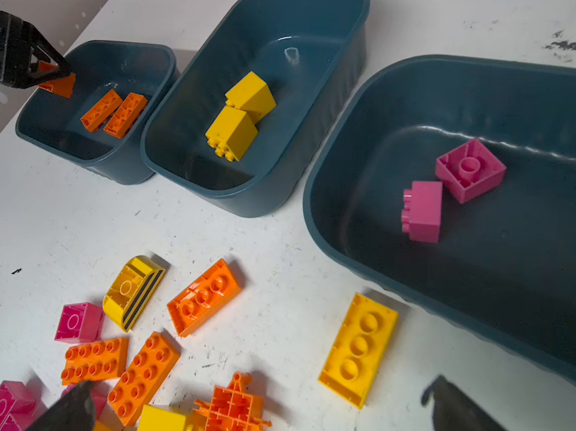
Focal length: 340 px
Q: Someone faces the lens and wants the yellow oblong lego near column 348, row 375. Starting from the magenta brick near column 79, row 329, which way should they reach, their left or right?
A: left
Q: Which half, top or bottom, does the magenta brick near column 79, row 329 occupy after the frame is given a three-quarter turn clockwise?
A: bottom
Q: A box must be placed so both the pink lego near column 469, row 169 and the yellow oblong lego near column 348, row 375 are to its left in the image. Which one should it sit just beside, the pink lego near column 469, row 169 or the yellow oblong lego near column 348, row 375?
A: the pink lego
